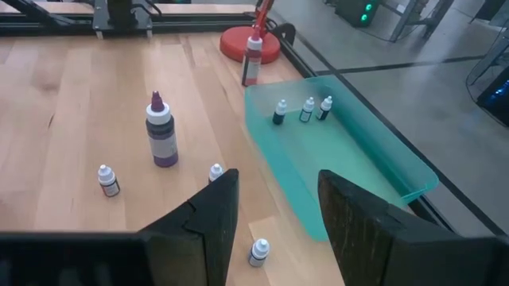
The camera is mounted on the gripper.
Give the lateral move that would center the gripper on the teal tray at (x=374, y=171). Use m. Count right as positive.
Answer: +0.184
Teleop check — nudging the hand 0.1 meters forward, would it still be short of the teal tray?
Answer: Yes.
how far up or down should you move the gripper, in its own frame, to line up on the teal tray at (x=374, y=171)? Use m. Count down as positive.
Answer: +0.136
